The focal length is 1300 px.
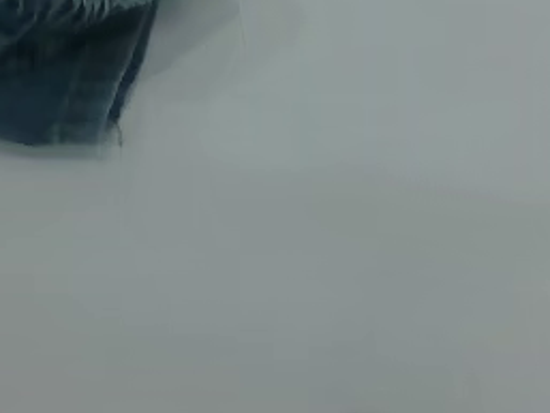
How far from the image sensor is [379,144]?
1.608 feet

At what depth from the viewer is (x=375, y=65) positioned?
51.0 cm

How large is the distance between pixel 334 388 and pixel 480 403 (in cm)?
4.8

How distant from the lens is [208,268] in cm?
46.2

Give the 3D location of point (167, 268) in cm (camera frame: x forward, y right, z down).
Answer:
(46.2, -3.8, 2.2)

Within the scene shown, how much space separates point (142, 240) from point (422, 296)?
0.333 feet

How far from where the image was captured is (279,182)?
48.1cm

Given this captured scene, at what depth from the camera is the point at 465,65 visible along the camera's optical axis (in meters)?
0.511

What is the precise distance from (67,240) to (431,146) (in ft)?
0.459

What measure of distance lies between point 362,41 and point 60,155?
12.8 cm

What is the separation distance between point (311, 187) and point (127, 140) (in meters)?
0.072

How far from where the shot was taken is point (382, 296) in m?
0.458

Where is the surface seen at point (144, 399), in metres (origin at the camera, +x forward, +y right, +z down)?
(0.437, -0.044, 0.065)

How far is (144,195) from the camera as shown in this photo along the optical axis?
0.476 metres

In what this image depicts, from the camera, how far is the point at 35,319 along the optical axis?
0.451 m

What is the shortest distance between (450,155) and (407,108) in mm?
26

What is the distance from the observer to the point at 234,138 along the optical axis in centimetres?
49.0

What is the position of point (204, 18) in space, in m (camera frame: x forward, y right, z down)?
(0.519, -0.028, -0.076)
